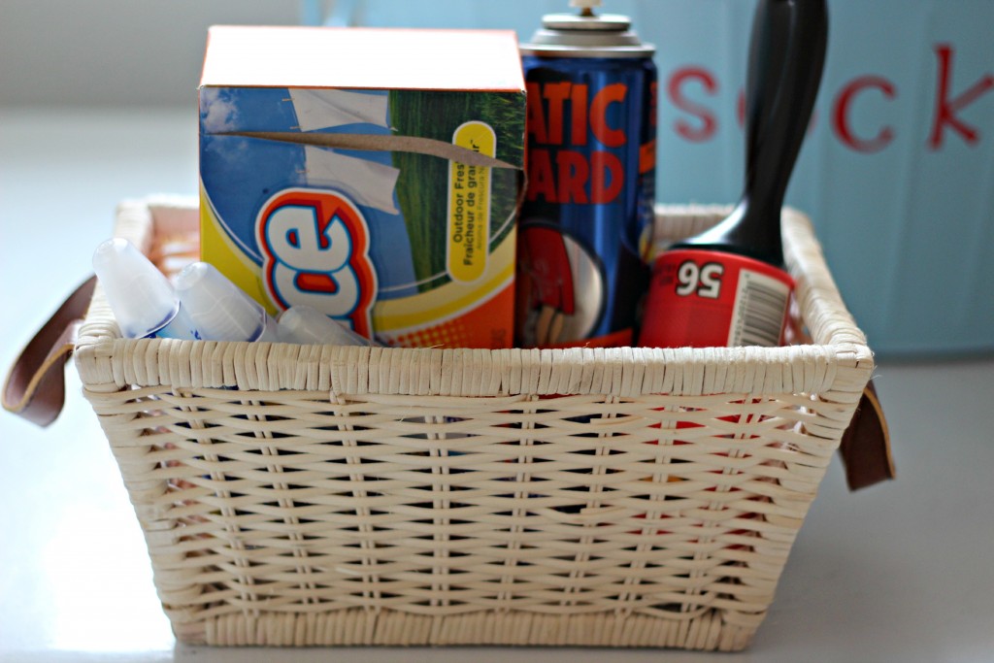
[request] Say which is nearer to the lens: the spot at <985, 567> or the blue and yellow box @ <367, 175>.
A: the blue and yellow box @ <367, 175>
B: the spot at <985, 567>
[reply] A: the blue and yellow box @ <367, 175>
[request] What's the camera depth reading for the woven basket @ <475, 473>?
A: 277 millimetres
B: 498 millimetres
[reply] B: 498 millimetres
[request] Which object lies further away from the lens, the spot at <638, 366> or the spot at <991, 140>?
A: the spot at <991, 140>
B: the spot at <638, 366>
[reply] A: the spot at <991, 140>
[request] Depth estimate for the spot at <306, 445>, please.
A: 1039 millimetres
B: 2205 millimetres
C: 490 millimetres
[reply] C: 490 millimetres
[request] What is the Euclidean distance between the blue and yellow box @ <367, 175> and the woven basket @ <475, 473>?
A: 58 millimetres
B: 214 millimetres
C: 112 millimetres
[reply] C: 112 millimetres
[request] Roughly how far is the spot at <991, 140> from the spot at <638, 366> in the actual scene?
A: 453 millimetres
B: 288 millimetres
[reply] B: 288 millimetres
